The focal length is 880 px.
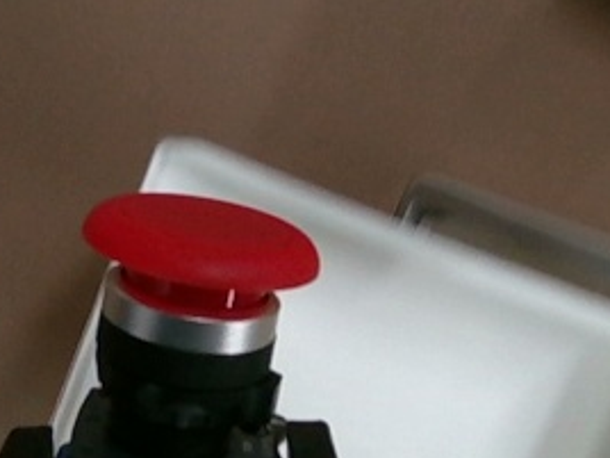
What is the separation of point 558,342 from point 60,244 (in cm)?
22.3

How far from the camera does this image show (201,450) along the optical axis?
0.472 ft

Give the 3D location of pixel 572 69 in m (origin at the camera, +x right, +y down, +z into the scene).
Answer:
(0.130, -0.078, 0.437)

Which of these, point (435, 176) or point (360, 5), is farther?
point (435, 176)

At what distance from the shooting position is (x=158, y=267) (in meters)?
0.136

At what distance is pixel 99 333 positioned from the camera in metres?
0.146

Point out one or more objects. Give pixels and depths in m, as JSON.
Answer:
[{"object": "button", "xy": [201, 244], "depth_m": 0.140}]

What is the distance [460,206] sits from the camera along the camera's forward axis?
1.363 feet

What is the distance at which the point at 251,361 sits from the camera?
0.143 meters

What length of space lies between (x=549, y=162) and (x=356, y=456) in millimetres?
205

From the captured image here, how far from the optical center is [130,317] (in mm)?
139

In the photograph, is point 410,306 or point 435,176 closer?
point 410,306

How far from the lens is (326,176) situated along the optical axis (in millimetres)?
424

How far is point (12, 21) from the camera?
375 mm

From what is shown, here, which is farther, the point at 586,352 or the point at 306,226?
the point at 586,352

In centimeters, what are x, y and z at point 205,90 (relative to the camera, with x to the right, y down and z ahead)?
(-4.6, -6.4, 40.1)

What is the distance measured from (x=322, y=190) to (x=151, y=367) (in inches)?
11.41

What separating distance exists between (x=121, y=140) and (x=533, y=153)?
0.201 metres
